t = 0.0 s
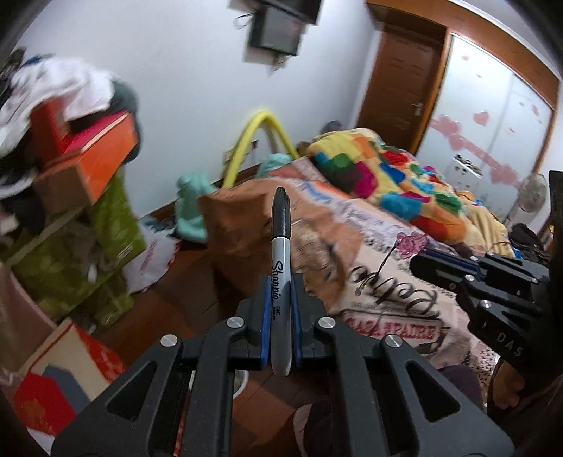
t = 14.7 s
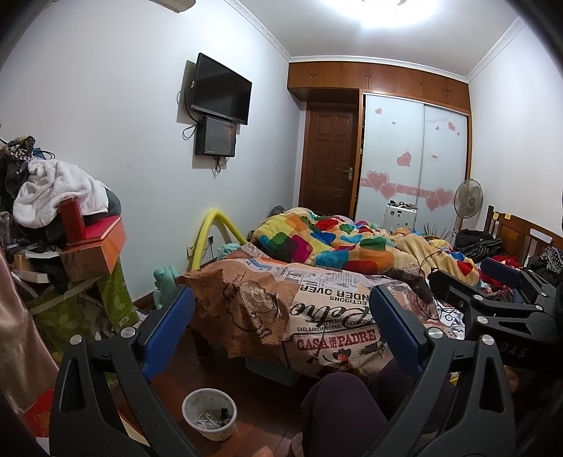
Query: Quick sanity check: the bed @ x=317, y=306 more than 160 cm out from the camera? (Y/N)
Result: N
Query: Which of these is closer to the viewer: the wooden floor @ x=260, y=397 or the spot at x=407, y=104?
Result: The nearer one is the wooden floor @ x=260, y=397.
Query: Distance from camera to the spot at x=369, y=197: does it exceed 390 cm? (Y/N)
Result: N
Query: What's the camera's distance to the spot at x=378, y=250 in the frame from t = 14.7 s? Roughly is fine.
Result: Around 102 cm.
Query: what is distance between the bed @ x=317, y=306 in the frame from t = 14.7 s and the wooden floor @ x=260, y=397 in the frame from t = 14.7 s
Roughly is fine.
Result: 51 cm
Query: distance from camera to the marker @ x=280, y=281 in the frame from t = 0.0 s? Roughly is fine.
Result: It's 12 cm away.
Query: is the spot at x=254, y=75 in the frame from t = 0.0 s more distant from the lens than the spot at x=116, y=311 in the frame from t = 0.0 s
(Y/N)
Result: Y
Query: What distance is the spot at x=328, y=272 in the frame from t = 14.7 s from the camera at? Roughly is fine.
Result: Roughly 90 cm from the viewpoint.
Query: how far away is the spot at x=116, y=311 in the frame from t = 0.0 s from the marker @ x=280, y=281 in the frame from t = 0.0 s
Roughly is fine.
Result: Looks like 87 cm.
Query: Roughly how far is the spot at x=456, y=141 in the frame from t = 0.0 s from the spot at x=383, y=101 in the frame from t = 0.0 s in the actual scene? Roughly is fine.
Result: Estimated: 121 cm.
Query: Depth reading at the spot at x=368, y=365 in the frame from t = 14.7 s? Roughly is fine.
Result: The spot at x=368, y=365 in the frame from t = 14.7 s sits about 51 cm away.
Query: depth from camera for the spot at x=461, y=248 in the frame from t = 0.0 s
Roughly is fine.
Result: 61 cm from the camera.
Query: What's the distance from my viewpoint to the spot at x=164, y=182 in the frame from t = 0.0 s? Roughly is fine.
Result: Close to 101 cm.
